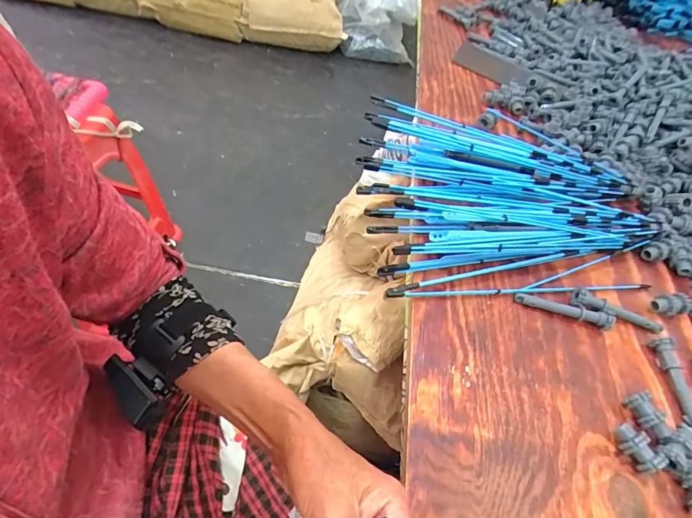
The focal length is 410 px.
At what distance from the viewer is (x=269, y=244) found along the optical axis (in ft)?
4.637

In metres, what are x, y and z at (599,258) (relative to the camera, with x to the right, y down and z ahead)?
(0.297, 0.000, 0.487)

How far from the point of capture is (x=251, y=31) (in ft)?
7.666

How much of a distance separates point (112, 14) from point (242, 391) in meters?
2.685

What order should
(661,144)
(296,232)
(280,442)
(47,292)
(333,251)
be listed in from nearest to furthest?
(47,292) → (280,442) → (661,144) → (333,251) → (296,232)

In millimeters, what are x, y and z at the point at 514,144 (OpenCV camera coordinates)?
(214, -146, 526)

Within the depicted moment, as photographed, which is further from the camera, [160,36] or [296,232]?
[160,36]

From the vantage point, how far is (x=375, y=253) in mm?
879

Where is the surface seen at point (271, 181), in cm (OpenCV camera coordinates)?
(-29.2, -30.6, 163.7)

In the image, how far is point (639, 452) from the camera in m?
0.342

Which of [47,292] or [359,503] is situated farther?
[359,503]

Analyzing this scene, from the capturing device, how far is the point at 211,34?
2282 millimetres

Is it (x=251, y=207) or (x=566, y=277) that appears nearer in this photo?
(x=566, y=277)

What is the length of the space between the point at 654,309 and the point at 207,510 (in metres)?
0.526

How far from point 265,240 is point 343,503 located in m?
1.205

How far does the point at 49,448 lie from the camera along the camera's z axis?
0.903 feet

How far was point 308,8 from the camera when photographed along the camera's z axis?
2288mm

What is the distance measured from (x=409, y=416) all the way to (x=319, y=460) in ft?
0.315

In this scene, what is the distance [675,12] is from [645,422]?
3.688ft

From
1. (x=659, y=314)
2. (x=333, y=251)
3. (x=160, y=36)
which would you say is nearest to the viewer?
(x=659, y=314)

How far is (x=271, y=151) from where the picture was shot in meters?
1.711

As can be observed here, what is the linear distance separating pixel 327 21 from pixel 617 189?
2184mm

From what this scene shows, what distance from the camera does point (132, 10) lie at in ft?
7.518
